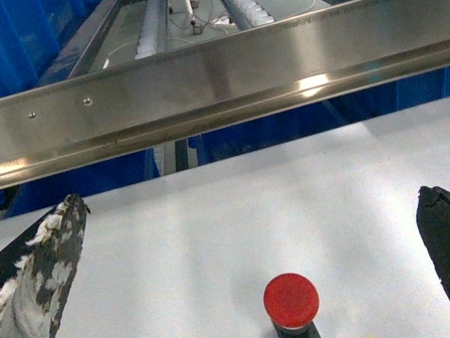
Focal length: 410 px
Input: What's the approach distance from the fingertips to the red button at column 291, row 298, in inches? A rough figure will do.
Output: 4
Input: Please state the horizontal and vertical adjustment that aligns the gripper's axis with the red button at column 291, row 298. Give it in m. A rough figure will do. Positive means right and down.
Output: +0.04, +0.18
